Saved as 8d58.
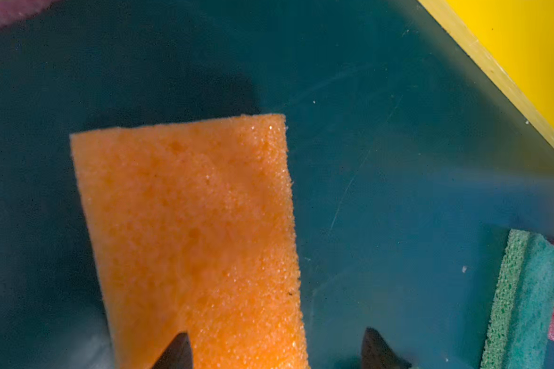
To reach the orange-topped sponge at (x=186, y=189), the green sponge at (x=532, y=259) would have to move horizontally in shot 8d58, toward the left.
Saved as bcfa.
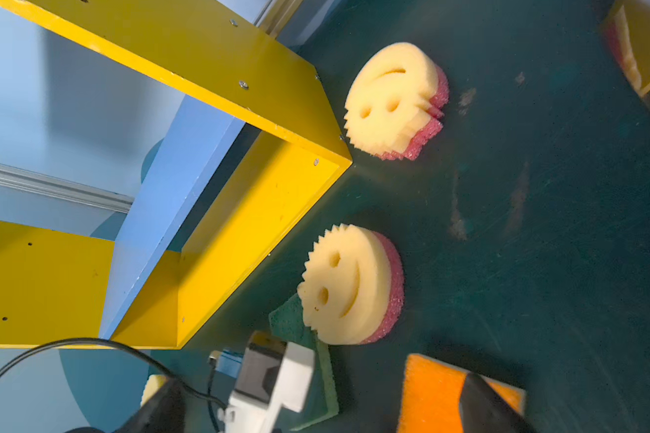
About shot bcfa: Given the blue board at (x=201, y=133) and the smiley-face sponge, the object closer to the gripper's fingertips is the smiley-face sponge.
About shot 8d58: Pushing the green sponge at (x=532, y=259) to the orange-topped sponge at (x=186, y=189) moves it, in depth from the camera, closer
